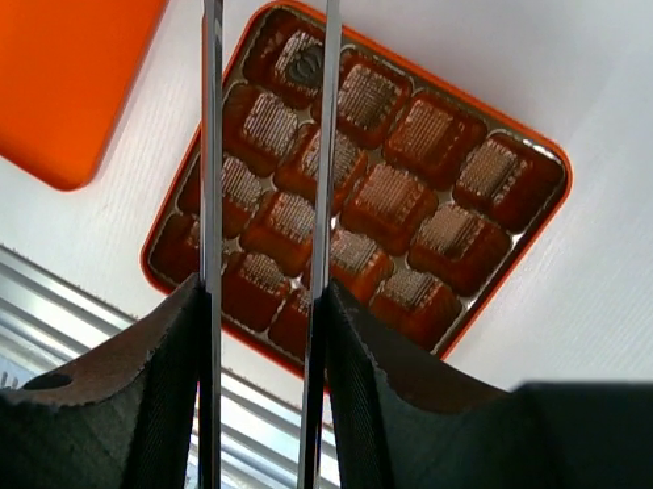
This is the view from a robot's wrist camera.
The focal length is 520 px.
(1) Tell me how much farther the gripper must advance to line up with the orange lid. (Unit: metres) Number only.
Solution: 0.250
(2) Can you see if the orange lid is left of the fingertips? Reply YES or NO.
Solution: YES
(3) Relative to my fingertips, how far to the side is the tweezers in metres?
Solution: 0.013 left
